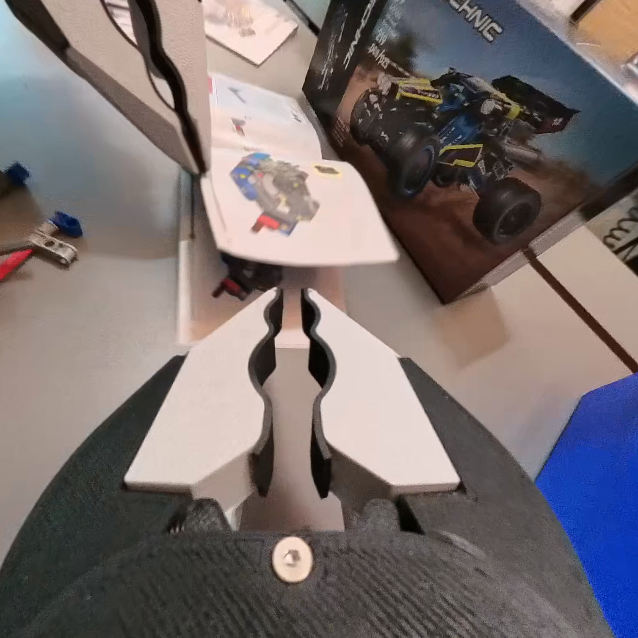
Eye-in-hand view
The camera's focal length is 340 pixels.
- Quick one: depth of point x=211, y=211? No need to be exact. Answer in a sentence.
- Measured from the camera, point x=211, y=211 is 0.16 m away.
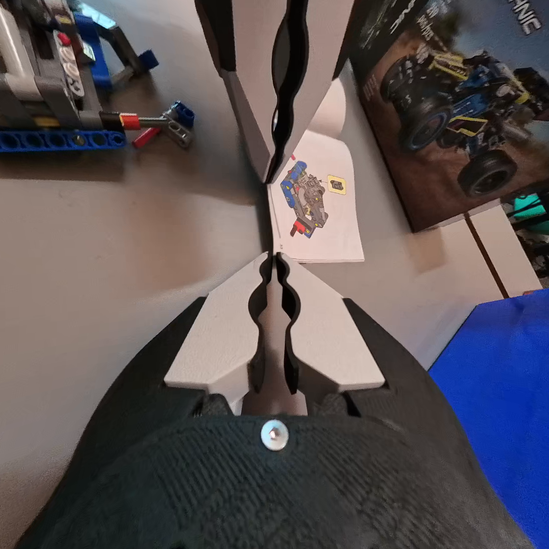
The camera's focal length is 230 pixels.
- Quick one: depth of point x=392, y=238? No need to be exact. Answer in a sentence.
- Measured from the camera, point x=392, y=238 is 0.24 m away.
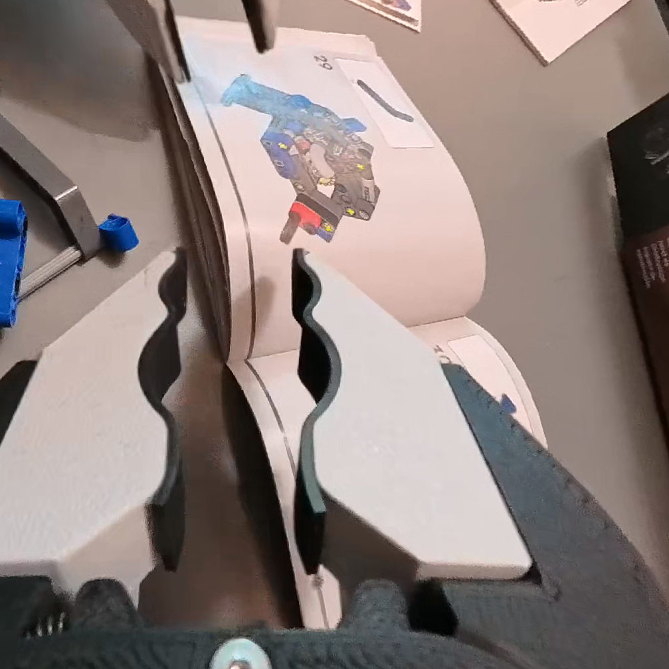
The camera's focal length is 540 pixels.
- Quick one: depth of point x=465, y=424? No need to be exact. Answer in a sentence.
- Measured from the camera, point x=465, y=424 is 0.09 m away.
